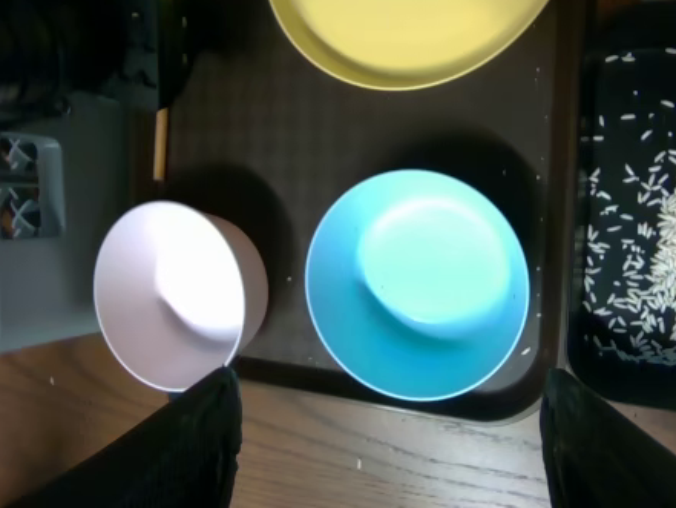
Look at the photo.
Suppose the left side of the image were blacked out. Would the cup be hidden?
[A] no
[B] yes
B
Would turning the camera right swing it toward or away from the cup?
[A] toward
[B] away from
B
